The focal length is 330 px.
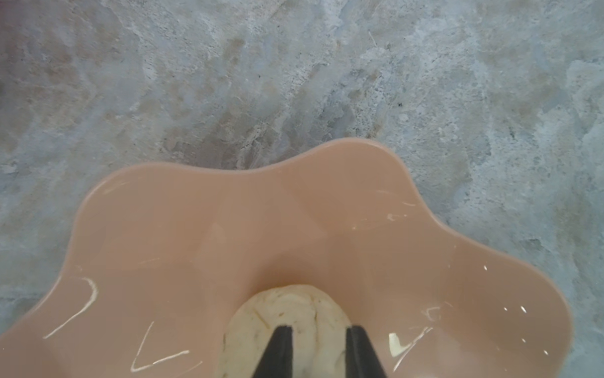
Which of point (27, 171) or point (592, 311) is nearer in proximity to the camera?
point (27, 171)

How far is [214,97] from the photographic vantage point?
20.0cm

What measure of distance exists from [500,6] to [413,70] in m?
0.09

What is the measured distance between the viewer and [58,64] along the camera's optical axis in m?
0.19

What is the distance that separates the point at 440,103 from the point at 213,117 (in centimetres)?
14.5

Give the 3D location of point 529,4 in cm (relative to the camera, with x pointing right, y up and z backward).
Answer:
(16.7, 12.6, -22.5)

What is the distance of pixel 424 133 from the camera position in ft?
0.69

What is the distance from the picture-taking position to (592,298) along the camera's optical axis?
0.21 m

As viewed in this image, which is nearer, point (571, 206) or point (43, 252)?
point (43, 252)

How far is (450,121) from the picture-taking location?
0.694ft

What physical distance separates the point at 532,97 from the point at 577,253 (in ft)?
0.33

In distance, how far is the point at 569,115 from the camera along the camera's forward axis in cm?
22.0

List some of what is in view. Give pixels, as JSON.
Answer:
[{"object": "peach plate", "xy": [177, 269]}]

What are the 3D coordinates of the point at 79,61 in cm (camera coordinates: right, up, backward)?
(-12.8, 7.0, -19.5)

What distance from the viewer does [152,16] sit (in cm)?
20.1

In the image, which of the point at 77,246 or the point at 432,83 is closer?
the point at 77,246

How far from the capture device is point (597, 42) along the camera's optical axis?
0.23m

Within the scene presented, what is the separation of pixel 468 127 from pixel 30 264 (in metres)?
0.26
